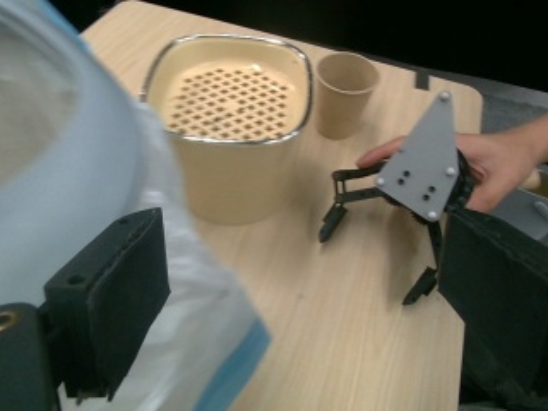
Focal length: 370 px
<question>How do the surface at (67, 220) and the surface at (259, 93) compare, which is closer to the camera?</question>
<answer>the surface at (67, 220)</answer>
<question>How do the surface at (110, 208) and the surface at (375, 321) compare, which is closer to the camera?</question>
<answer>the surface at (110, 208)</answer>
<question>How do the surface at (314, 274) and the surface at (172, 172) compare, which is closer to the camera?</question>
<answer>the surface at (172, 172)</answer>
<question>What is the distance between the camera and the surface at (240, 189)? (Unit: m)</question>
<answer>around 0.335 m</answer>
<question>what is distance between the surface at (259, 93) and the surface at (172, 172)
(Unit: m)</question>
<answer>around 0.234 m</answer>
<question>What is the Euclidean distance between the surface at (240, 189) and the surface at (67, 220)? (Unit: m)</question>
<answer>around 0.236 m</answer>
